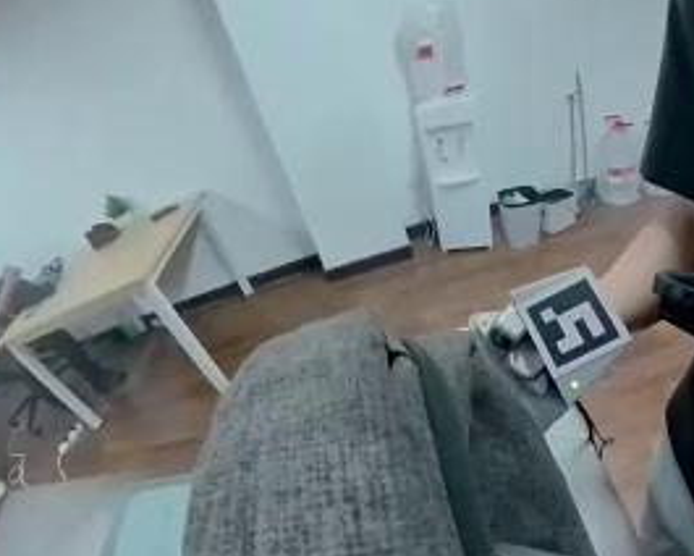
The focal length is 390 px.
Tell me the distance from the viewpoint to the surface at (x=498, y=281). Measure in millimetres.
Approximately 2194 millimetres.
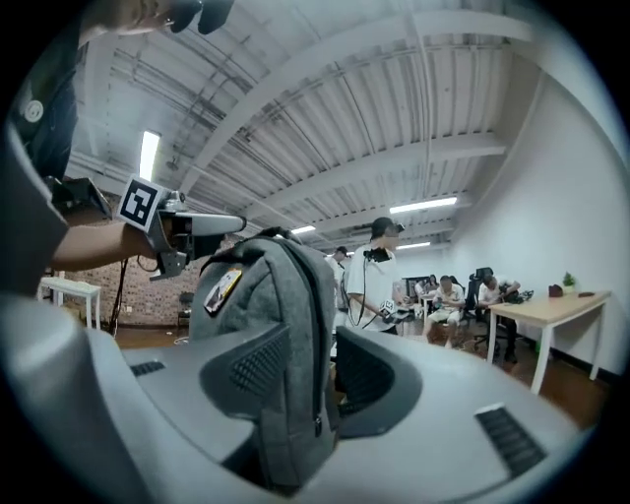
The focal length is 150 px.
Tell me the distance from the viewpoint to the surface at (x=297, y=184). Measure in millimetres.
Approximately 2644 millimetres.
